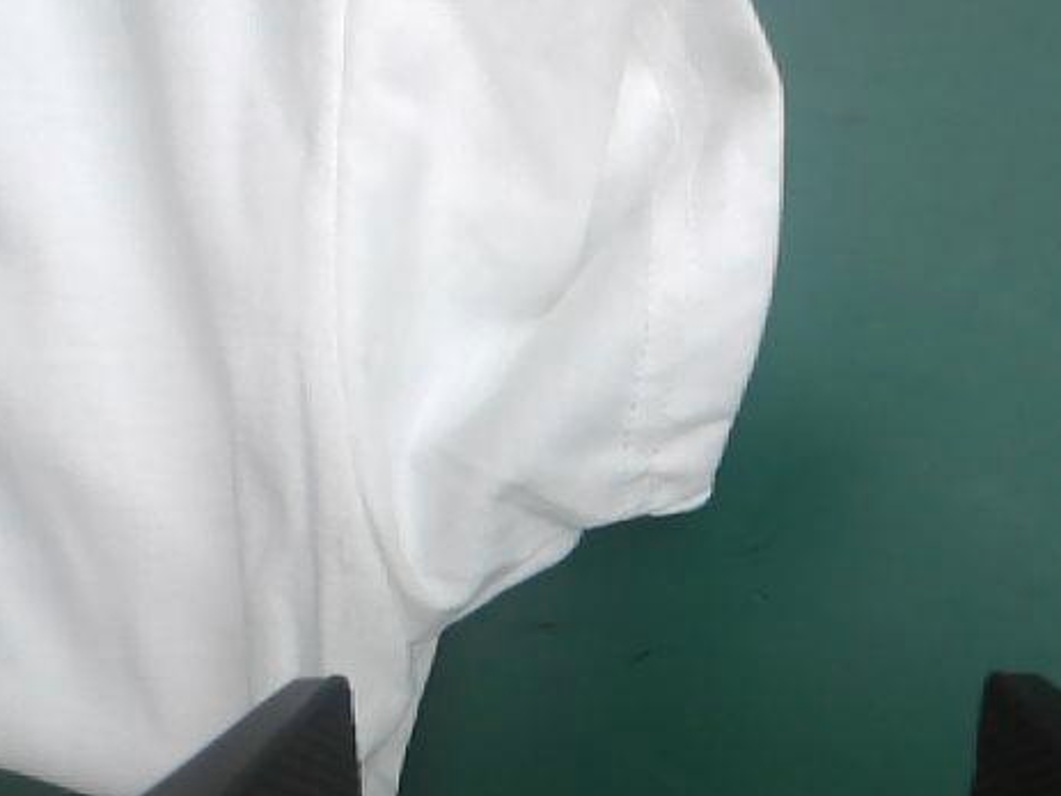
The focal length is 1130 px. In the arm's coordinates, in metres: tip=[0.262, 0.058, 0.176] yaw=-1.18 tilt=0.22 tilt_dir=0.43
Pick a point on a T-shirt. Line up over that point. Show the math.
T-shirt: at (193, 306)
Spot straight below the gripper: (656, 551)
Offset right in the picture ≈ -0.083 m
Offset up in the picture ≈ 0.045 m
Picture right, in the arm's axes = (cos(yaw), sin(yaw)) = (cos(-1.18), sin(-1.18)) = (0.381, -0.925)
Picture up, in the arm's axes = (-sin(yaw), cos(yaw)) = (0.925, 0.381)
Move = offset right · picture right + offset up · picture up = -0.083 · (0.381, -0.925) + 0.045 · (0.925, 0.381) = (0.010, 0.094) m
Goal = tip + move = (0.262, 0.058) + (0.010, 0.094) = (0.272, 0.152) m
Distance to move = √(0.010² + 0.094²) = 0.095 m
Lined up already (within 0.02 m)? 0.095 ≥ 0.02, so no
